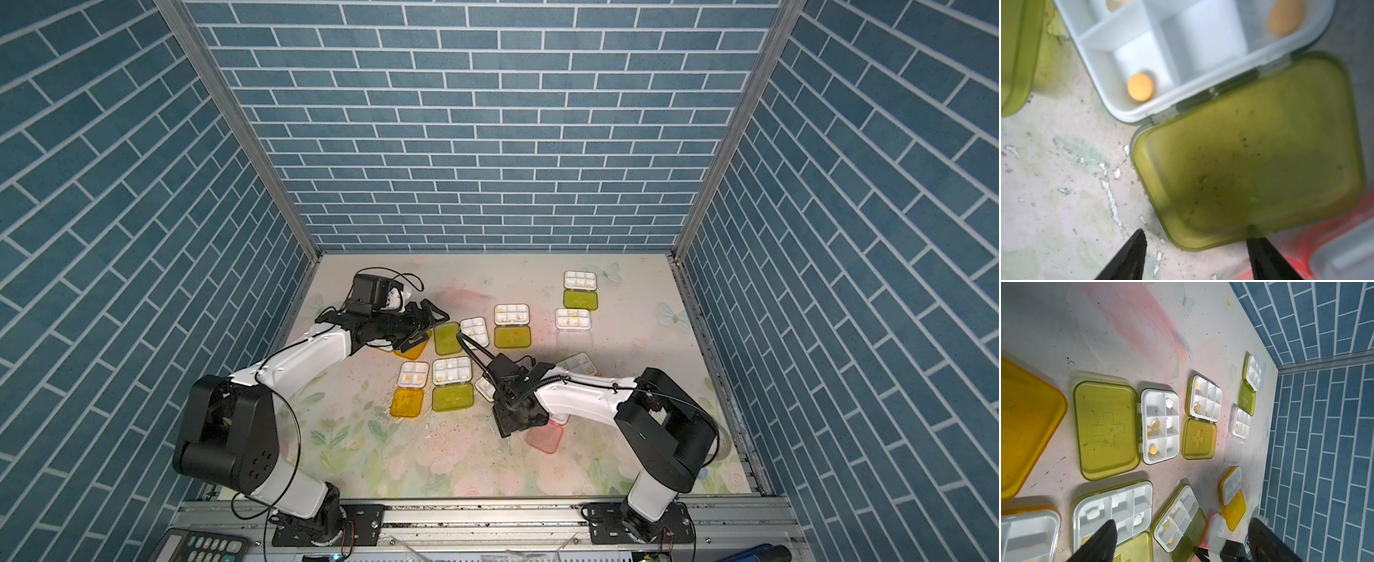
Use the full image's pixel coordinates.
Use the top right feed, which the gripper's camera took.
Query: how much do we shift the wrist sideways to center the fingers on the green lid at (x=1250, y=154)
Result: Right 3.0 centimeters.
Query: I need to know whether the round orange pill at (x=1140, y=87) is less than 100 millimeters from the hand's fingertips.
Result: Yes.
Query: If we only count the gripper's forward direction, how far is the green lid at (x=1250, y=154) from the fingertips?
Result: ~0.9 centimeters.
